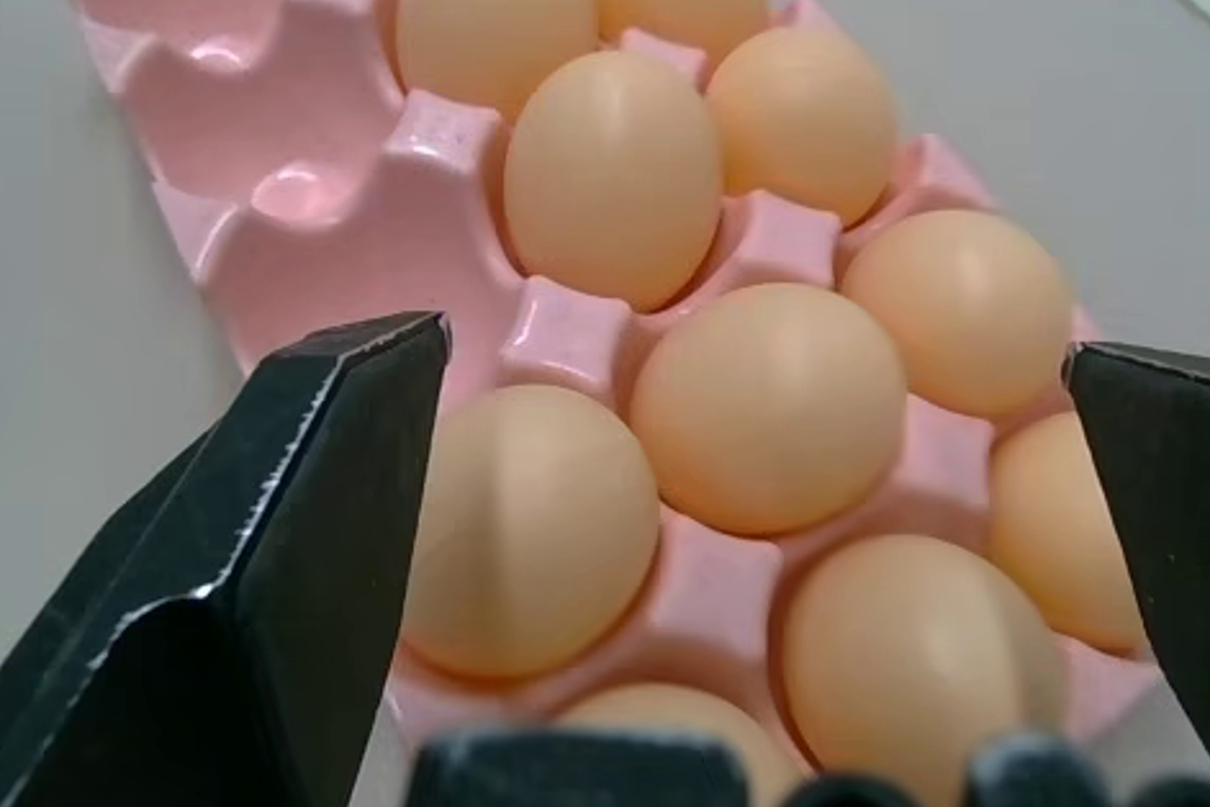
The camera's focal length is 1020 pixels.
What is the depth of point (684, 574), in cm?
14.2
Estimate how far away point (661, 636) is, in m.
0.14
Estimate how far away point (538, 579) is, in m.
0.13
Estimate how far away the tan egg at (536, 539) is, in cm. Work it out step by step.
Real span ≈ 3.8 cm
Opposite edges: (513, 675), (562, 389)
Span in pixels = √((562 − 513)² + (675 − 389)²) = 290 px
Distance from the camera = focal length × real span ÷ span in pixels = 1020 × 3.8 ÷ 290 = 13.4 cm
